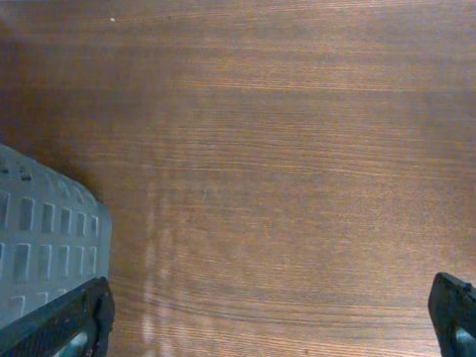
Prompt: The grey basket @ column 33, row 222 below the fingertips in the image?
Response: no

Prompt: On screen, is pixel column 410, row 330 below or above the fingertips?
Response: below

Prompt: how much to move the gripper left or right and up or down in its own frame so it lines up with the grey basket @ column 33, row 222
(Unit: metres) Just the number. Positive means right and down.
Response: [-0.184, 0.065]

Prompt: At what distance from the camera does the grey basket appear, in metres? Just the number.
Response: 0.244

